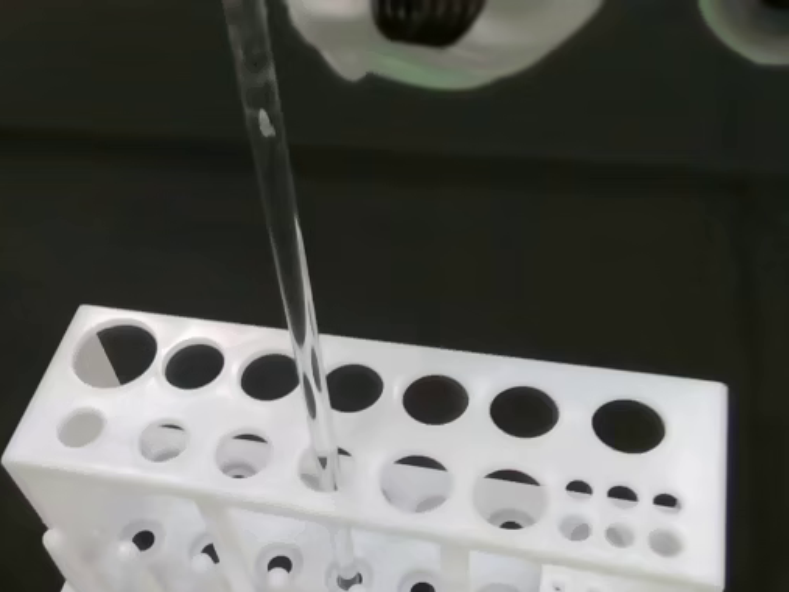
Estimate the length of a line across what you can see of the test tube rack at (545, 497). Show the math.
True size ≈ 22.8 cm
Edge pixels: (24, 493), (722, 578)
Size in pixels = √((722 − 24)² + (578 − 493)²) = 703 px
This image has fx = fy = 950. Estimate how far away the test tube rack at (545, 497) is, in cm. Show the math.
Distance from the camera = focal length × true size / size in pixels = 950 × 22.8 / 703 = 30.8 cm
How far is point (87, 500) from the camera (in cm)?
35.7
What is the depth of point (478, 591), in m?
0.365
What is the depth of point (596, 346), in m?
0.429
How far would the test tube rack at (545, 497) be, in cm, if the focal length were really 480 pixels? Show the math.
Distance from the camera = focal length × true size / size in pixels = 480 × 22.8 / 703 = 15.6 cm
